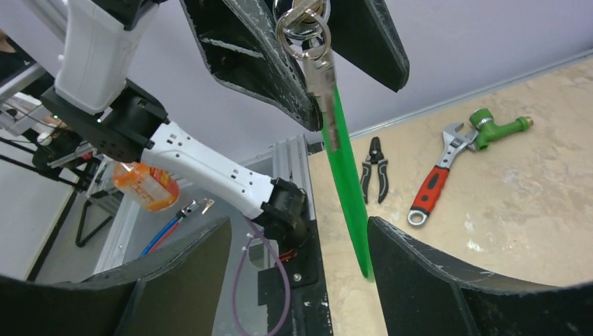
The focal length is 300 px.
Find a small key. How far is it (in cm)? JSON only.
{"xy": [319, 70], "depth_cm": 11.1}
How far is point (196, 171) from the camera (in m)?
0.455
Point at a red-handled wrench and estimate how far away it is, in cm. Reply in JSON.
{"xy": [456, 141], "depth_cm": 59.7}
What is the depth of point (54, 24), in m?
0.520
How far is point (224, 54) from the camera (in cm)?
16.1
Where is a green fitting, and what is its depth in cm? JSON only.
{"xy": [493, 132], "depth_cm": 56.8}
